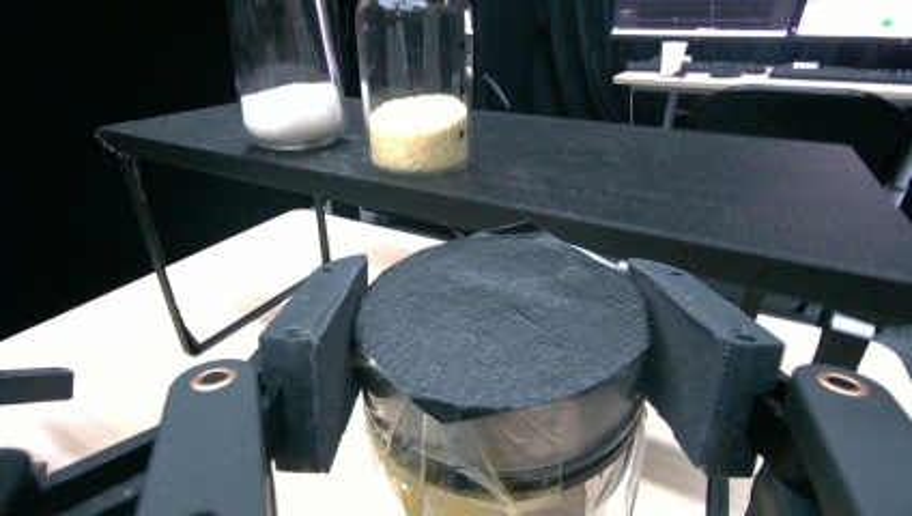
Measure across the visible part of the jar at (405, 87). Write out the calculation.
True size: about 5.4 cm
Edge pixels: (362, 87), (469, 87)
Size in pixels = 469 - 362 = 107 px
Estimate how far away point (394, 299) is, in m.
0.08
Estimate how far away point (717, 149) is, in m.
0.29
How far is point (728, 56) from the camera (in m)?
1.71
